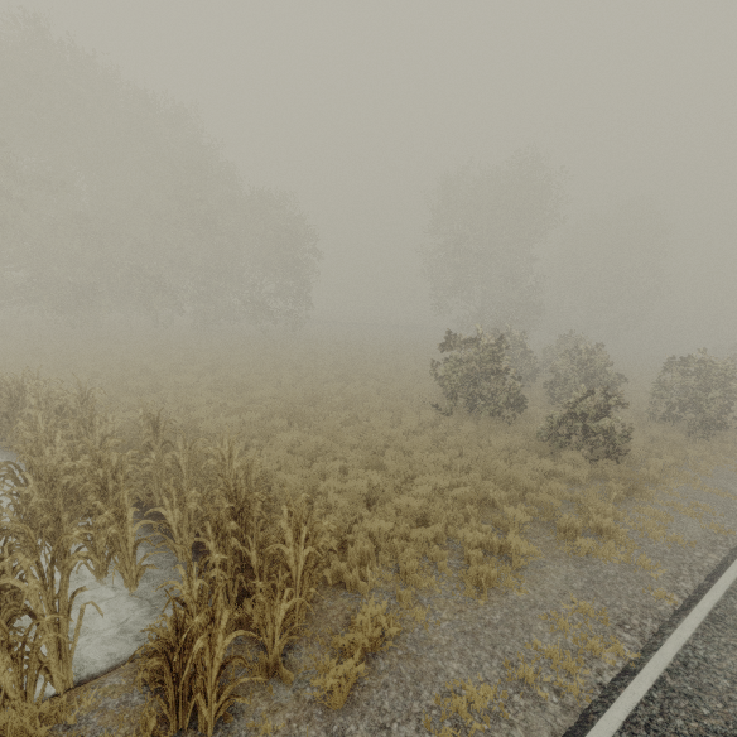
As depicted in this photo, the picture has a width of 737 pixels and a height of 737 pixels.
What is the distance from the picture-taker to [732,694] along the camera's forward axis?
501 centimetres

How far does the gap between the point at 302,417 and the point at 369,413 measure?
288 cm

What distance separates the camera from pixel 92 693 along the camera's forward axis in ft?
14.0

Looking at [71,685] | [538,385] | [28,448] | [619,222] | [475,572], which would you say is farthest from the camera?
[619,222]

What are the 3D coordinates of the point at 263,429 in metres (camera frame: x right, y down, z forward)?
(-3.32, 1.95, 12.57)

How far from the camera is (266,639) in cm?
493

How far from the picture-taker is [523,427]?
50.2ft

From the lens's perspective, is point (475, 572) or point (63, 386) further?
point (63, 386)

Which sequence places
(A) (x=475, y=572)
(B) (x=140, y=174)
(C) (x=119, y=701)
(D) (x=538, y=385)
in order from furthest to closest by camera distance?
1. (B) (x=140, y=174)
2. (D) (x=538, y=385)
3. (A) (x=475, y=572)
4. (C) (x=119, y=701)

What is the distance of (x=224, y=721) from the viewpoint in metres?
4.19

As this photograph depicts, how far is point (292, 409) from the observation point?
15.1 m

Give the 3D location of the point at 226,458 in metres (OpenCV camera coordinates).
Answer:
(-2.92, 1.87, 8.17)

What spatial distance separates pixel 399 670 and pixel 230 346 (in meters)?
24.8

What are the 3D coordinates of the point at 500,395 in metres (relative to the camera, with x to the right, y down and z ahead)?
(4.95, 1.05, 15.27)

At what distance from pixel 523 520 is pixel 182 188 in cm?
2916

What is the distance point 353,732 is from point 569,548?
18.7ft

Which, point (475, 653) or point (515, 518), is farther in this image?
point (515, 518)

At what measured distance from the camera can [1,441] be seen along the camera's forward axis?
10727mm

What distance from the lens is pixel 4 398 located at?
9689 mm

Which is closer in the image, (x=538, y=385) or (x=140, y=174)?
(x=538, y=385)
